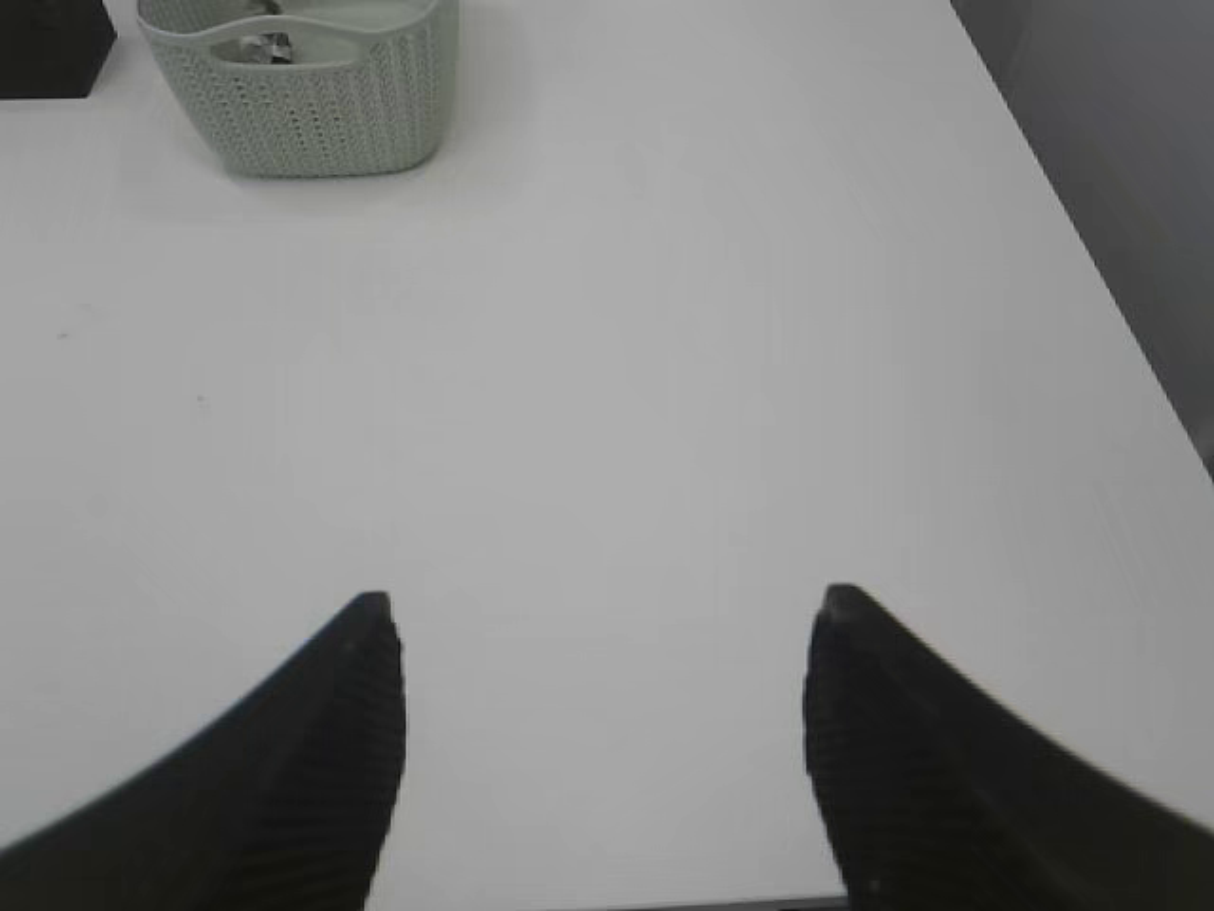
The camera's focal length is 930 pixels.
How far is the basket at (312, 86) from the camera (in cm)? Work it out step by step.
True span ≈ 13.9 cm
Edge pixels: (171, 90), (454, 90)
Span in the image = 454 - 171 = 283 px
Depth = focal length * true span / span in the image = 930 * 13.9 / 283 = 45.7 cm
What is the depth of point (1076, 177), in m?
0.634
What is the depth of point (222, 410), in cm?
41.6
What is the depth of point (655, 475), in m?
0.400
